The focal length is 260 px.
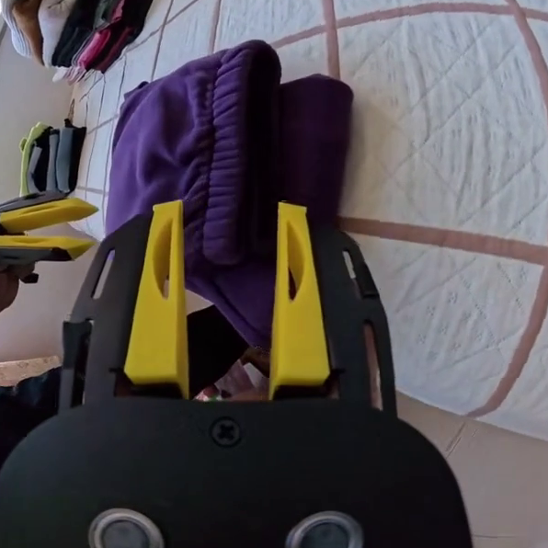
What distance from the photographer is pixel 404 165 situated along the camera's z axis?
0.169 m

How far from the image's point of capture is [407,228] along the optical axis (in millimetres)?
177

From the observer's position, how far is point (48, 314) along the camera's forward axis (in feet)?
3.631

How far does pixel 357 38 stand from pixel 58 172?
3.208 feet

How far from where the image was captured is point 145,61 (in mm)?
379

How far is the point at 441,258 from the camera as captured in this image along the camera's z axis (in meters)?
0.166

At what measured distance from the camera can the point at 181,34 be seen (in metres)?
0.302

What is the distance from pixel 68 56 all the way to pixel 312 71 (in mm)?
822

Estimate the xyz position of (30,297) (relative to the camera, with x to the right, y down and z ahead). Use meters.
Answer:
(-1.316, 0.181, 1.008)

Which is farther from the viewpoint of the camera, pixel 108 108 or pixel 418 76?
pixel 108 108

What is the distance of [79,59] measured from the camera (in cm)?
45.2

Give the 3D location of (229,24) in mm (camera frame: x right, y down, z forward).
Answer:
(-48, -339, 242)

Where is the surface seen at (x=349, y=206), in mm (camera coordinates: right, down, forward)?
(62, -53, 200)

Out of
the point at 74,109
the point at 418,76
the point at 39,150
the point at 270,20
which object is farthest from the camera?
the point at 74,109

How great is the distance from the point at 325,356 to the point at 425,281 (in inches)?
5.68

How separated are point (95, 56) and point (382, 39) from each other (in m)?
0.825

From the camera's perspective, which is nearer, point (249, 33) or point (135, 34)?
point (249, 33)

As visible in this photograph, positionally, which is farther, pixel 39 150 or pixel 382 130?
pixel 39 150

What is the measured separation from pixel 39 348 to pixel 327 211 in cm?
170.6

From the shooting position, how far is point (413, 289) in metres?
0.182

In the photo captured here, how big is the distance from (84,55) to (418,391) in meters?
1.028

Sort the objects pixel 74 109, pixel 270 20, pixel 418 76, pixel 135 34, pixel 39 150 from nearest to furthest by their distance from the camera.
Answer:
pixel 418 76 < pixel 270 20 < pixel 135 34 < pixel 39 150 < pixel 74 109

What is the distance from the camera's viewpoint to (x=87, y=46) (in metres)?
0.403
